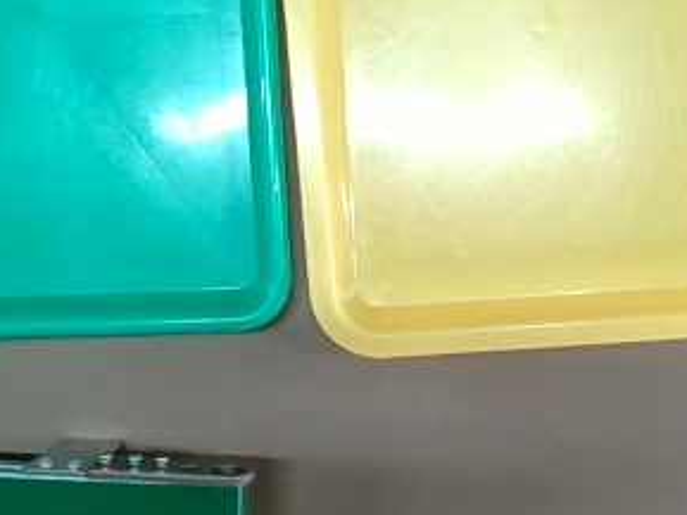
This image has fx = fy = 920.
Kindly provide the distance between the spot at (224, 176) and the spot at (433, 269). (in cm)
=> 13 cm
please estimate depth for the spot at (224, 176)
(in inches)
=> 21 in
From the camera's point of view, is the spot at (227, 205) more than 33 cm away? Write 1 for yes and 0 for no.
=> 1
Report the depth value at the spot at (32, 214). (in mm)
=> 531 mm
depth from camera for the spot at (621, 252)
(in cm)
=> 51 cm
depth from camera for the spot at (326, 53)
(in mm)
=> 504 mm
